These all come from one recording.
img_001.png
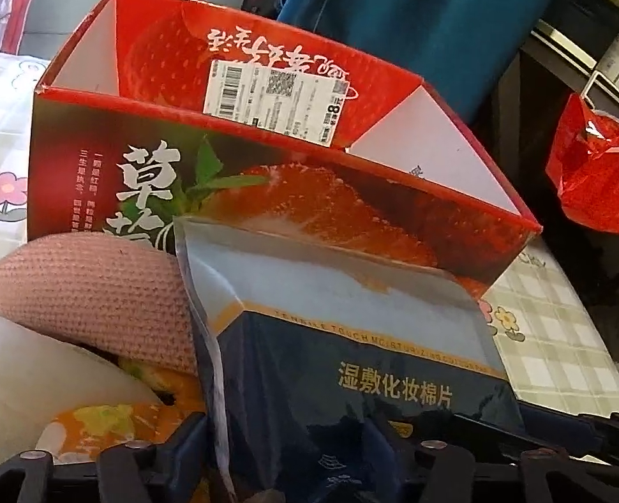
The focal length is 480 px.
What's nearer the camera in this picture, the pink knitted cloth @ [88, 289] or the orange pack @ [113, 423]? The orange pack.
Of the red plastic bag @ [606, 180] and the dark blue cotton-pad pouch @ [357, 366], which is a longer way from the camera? The red plastic bag.
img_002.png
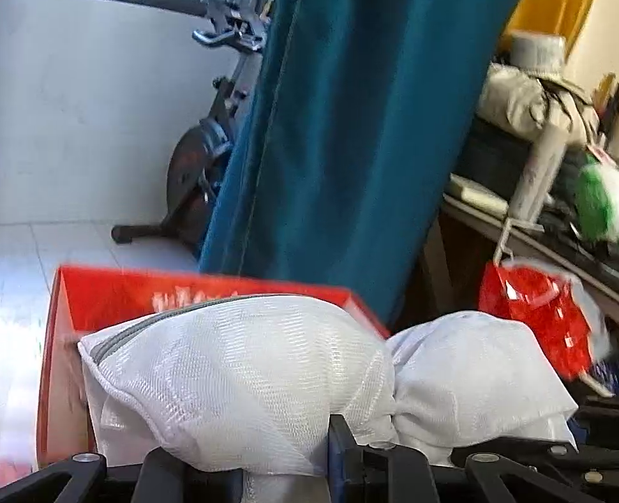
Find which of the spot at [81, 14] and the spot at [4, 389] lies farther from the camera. The spot at [81, 14].
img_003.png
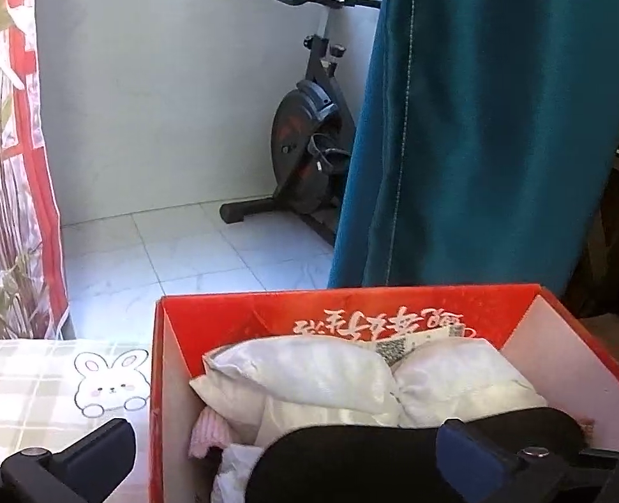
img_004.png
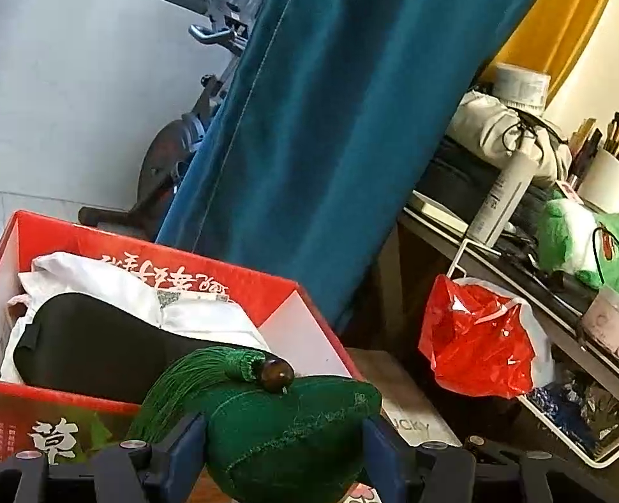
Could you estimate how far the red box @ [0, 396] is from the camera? Around 7.9 in.
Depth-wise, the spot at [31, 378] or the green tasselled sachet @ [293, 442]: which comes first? The green tasselled sachet @ [293, 442].
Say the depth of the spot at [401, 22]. Around 20.4 in.
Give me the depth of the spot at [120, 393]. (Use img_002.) Around 4.4 in.
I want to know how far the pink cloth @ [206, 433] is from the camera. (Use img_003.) Around 9.6 in.
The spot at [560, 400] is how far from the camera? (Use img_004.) Around 21.5 in.
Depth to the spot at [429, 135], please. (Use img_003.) Around 17.0 in.
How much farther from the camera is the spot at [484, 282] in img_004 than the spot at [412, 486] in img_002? 20.5 in.
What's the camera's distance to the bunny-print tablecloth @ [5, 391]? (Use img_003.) Around 14.2 in.
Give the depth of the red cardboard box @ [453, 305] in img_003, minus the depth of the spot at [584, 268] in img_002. -7.6 in.
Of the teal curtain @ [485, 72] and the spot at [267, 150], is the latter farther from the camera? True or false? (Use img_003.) True.
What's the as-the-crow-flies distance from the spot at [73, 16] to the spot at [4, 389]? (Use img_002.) Around 68.9 in.
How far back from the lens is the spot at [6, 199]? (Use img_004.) Around 67.6 in.
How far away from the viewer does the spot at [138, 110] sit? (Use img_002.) Around 74.8 in.
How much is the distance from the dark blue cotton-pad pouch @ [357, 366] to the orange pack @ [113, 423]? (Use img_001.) Around 3.5 in.
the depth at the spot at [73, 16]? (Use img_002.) Around 62.4 in.
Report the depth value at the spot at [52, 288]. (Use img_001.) Around 7.4 in.
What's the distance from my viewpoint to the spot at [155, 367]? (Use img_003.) Around 9.6 in.
